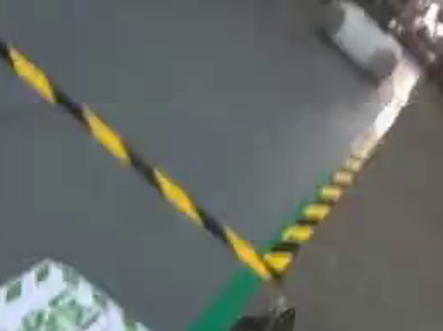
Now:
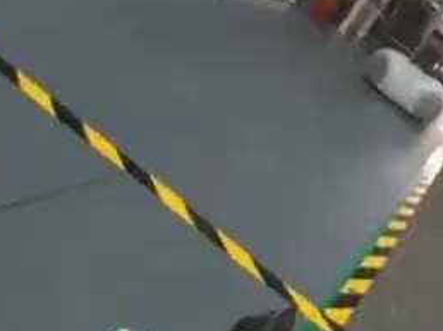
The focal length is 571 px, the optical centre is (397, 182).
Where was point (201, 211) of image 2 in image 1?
[139, 151]
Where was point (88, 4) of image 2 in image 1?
out of view
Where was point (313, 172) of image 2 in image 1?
[259, 119]
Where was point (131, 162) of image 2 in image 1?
[63, 94]
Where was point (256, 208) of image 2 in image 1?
[197, 150]
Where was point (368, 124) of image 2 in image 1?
[319, 76]
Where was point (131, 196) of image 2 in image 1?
[56, 126]
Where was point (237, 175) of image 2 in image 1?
[178, 116]
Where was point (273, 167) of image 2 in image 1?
[217, 111]
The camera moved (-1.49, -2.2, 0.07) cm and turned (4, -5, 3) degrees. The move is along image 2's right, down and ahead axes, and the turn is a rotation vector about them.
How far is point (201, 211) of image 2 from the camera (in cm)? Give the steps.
Match in image 1: (139, 151)
Lens distortion: small
Corrected for the turn = (139, 151) rotated by (-4, 5, -3) degrees = (197, 203)
Parallax in y = 203 - 211 = -8 px, too small to triangulate
Depth by eye: about 123.0 cm
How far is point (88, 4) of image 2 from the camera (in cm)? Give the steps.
Match in image 1: out of view, so can't triangulate
Depth by eye: about 184.7 cm
